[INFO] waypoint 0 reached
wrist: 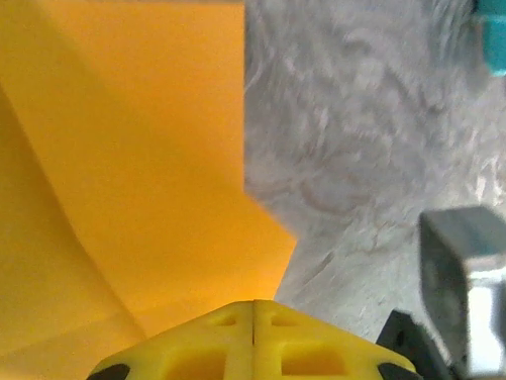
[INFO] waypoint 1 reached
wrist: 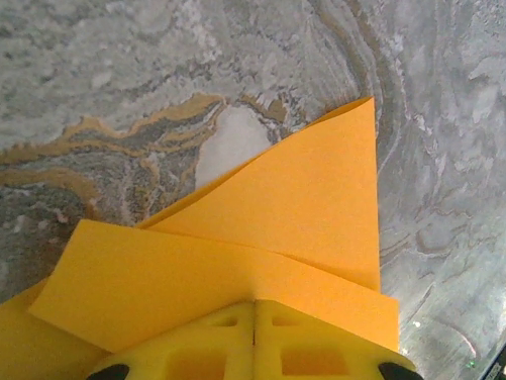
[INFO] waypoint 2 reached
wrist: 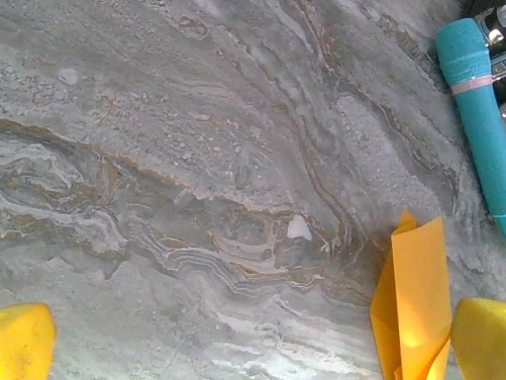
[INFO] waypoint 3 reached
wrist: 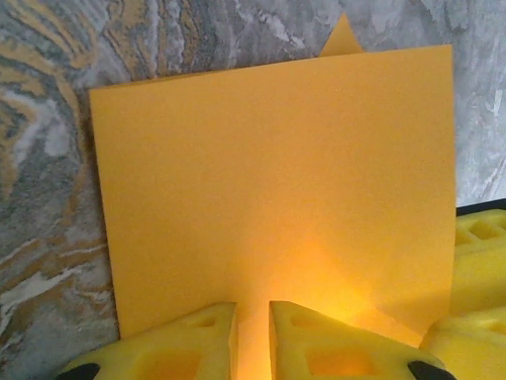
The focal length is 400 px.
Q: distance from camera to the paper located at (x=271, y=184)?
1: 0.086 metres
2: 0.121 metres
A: 1
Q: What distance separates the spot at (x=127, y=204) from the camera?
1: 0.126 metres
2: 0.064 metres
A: 2
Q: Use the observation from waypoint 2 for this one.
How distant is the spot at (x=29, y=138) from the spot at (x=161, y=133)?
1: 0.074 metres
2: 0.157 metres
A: 1
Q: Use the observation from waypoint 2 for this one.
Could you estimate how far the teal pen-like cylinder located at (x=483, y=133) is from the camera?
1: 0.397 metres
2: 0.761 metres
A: 1
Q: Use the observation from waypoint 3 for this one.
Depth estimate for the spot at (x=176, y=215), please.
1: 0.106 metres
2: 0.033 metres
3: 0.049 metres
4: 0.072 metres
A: 4
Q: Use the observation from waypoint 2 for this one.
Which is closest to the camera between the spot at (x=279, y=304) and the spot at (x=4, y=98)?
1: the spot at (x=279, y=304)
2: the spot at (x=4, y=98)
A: 2
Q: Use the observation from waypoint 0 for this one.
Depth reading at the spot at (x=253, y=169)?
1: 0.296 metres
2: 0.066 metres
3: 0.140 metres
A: 3
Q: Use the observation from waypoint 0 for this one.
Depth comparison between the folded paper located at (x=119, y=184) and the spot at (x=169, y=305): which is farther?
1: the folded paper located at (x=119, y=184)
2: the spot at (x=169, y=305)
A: 2
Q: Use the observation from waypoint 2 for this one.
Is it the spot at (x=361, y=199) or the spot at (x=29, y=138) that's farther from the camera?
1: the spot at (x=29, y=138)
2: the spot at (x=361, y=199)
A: 2
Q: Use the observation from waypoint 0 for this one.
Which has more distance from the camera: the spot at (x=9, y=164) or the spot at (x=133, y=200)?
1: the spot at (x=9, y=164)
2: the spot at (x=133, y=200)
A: 2
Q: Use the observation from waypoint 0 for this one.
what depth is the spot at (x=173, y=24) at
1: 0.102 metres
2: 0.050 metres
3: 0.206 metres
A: 1
